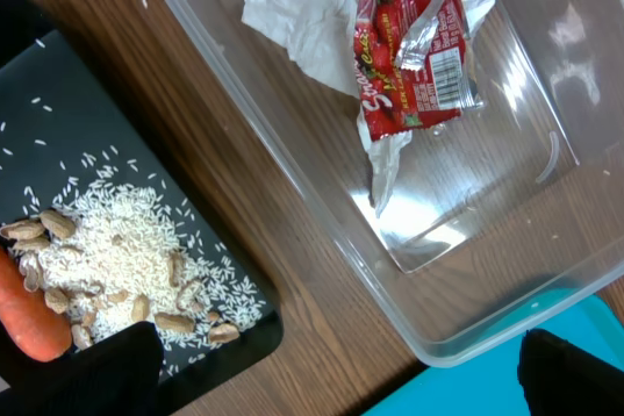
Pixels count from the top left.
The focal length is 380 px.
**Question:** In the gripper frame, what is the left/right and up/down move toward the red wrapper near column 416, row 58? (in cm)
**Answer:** Right: 4.2 centimeters, up: 5.6 centimeters

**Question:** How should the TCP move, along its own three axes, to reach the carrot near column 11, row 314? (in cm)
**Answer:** Left: 23.2 centimeters, down: 10.8 centimeters, forward: 13.1 centimeters

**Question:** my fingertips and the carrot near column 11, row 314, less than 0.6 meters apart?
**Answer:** Yes

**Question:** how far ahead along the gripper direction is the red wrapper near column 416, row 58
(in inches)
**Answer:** 6.2 inches

